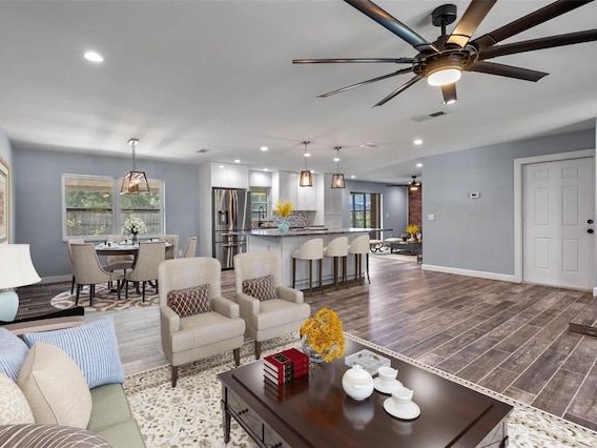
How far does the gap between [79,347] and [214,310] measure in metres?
1.40

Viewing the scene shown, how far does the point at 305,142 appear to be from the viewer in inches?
226

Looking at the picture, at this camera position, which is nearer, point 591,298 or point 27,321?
point 27,321

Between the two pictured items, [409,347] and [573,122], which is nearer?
[409,347]

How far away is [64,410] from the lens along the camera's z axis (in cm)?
118

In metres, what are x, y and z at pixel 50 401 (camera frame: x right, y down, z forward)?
(-0.90, 0.64, 1.15)

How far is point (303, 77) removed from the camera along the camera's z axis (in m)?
3.10

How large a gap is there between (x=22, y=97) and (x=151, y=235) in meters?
4.36

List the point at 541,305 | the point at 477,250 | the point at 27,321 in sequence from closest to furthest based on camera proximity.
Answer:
the point at 27,321
the point at 541,305
the point at 477,250

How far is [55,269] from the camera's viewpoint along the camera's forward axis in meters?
6.41

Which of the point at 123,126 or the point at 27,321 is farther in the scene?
the point at 123,126

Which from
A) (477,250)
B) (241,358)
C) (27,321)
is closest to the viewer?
(27,321)

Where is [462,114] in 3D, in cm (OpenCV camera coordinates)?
(220, -147, 437)

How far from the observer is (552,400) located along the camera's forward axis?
236 cm

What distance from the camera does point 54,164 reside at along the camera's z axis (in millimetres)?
6397

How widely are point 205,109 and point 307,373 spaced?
3.35 m

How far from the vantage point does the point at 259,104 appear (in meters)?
3.84

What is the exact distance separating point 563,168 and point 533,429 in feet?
17.0

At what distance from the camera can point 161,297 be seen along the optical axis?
2.78m

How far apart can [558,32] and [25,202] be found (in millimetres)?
8208

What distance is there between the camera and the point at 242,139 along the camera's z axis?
5.47m

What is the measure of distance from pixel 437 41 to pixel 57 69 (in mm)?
3139

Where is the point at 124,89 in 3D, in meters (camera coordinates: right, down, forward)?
(-1.81, -1.39, 3.31)
